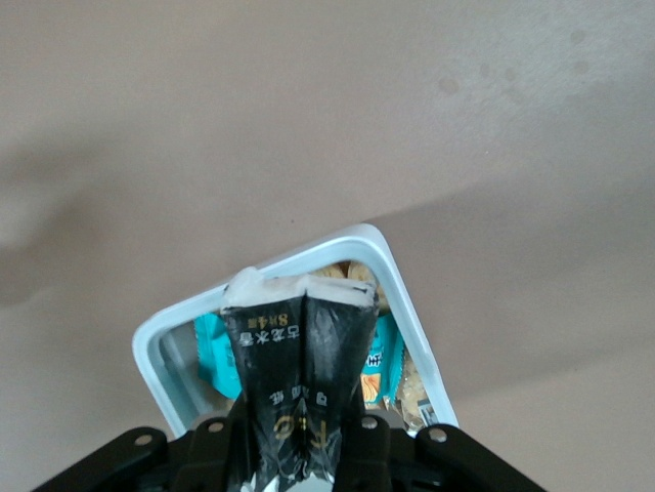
<question>camera to the spot at pixel (600, 299) distance pls
[A] 15.1 cm
[B] 29.4 cm
[C] 57.1 cm</question>
<answer>[B] 29.4 cm</answer>
<question>camera to the spot at pixel (112, 105) distance pls
[A] 32.4 cm
[B] 18.7 cm</question>
<answer>[A] 32.4 cm</answer>
<question>camera to the spot at pixel (228, 88) distance pls
[A] 49.1 cm
[B] 78.4 cm
[C] 30.7 cm
[D] 19.2 cm</question>
<answer>[C] 30.7 cm</answer>
